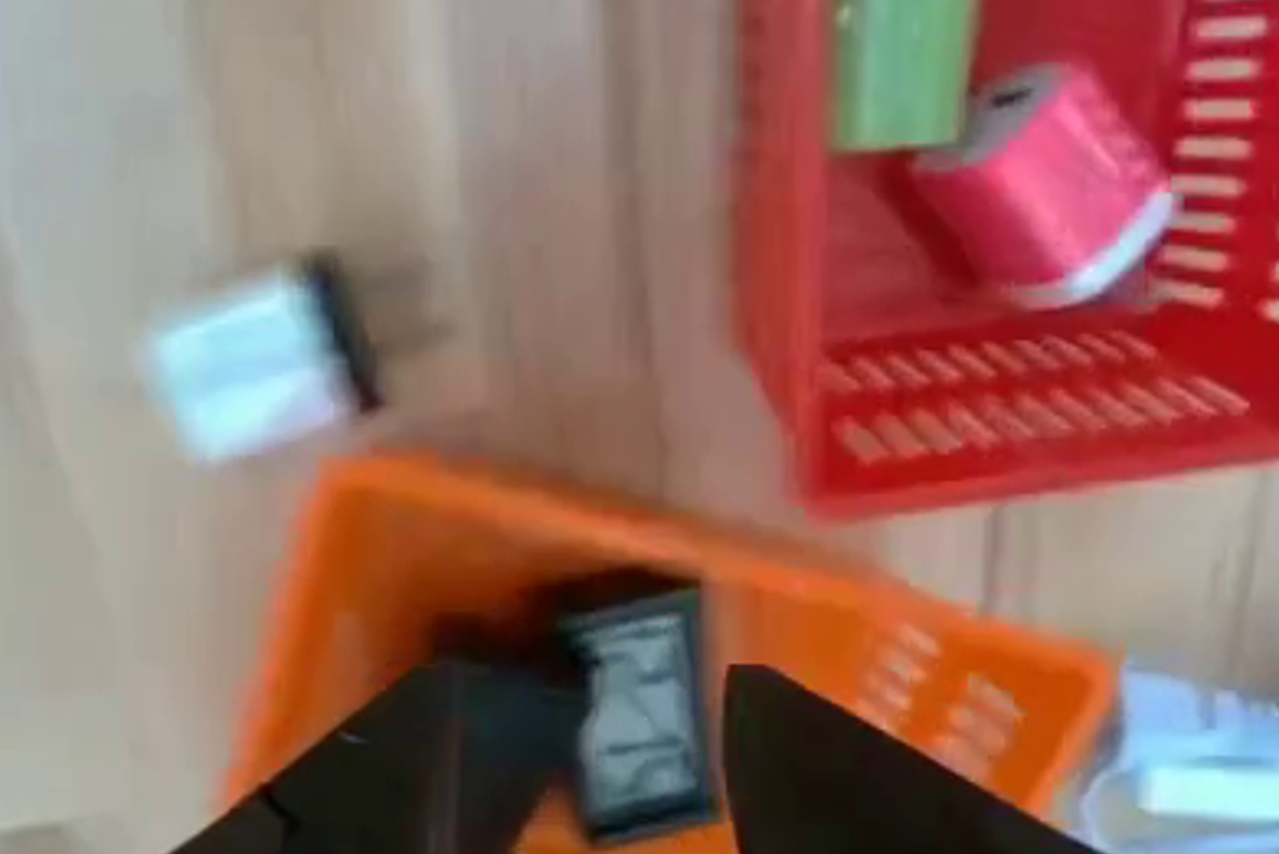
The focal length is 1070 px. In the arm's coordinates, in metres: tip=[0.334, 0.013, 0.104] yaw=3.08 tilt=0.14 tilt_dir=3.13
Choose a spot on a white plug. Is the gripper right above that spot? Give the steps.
White plug: pixel (263, 348)
Going straight down, the gripper lands at: (505, 508)
Gap right in the image ≈ -0.037 m
Gap up in the image ≈ 0.021 m
Image right, in the arm's axes = (cos(yaw), sin(yaw)) = (cos(3.08), sin(3.08)) = (-0.998, 0.062)
Image up, in the arm's axes = (-sin(yaw), cos(yaw)) = (-0.062, -0.998)
Move = gap right · image right + gap up · image up = -0.037 · (-0.998, 0.062) + 0.021 · (-0.062, -0.998) = (0.036, -0.023) m
Goal = tip + move = (0.334, 0.013) + (0.036, -0.023) = (0.370, -0.010) m
Distance to move = √(0.036² + (-0.023)²) = 0.043 m
Lined up (within 0.02 m)? 0.043 ≥ 0.02, so no
